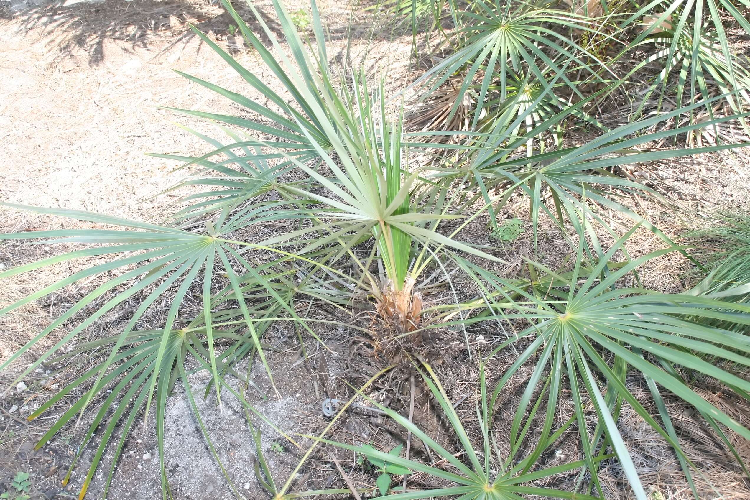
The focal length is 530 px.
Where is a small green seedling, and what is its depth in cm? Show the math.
Position in the image: (387, 469)
Opposite edges: (384, 495), (389, 451)
Span in the image = √((389 - 384)² + (495 - 451)²) = 44 px
Actual span ≈ 9.1 cm
Depth = focal length · actual span / span in the image = 530 · 9.1 / 44 = 109.6 cm
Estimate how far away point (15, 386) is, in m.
1.327
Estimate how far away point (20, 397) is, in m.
1.332
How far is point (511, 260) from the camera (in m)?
1.550
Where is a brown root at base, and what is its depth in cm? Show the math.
Position in the image: (400, 308)
Opposite edges: (387, 289), (415, 329)
Span in the image = √((415 - 387)² + (329 - 289)²) = 49 px
Actual span ≈ 10.9 cm
Depth = focal length · actual span / span in the image = 530 · 10.9 / 49 = 117.9 cm
